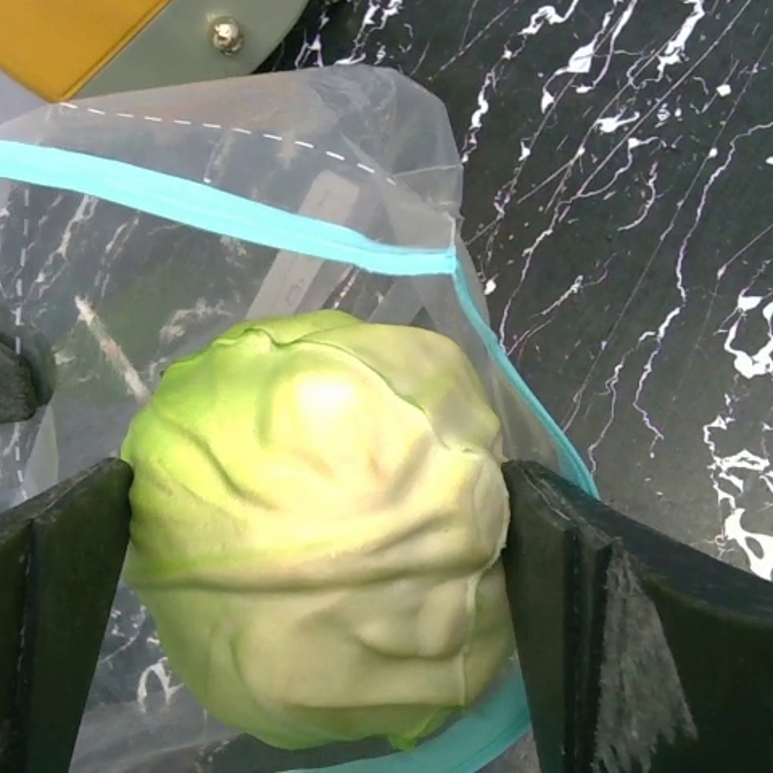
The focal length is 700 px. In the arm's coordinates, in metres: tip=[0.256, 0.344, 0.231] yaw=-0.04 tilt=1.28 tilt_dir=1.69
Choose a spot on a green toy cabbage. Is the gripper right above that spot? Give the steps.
Green toy cabbage: pixel (311, 446)
Where the gripper would land: (314, 474)
Offset right in the picture ≈ 0.013 m
Offset up in the picture ≈ -0.001 m
Picture right, in the arm's axes = (cos(yaw), sin(yaw)) = (cos(-0.04), sin(-0.04)) = (0.999, -0.040)
Picture up, in the arm's axes = (-sin(yaw), cos(yaw)) = (0.040, 0.999)
Move = offset right * picture right + offset up * picture up = 0.013 * (0.999, -0.040) + (-0.001) * (0.040, 0.999) = (0.013, -0.002) m
New position = tip + move = (0.256, 0.344) + (0.013, -0.002) = (0.269, 0.342) m
Length of the move = sqrt(0.013^2 + (-0.002)^2) = 0.013 m
Lined up (within 0.02 m)? 0.013 < 0.02, so yes
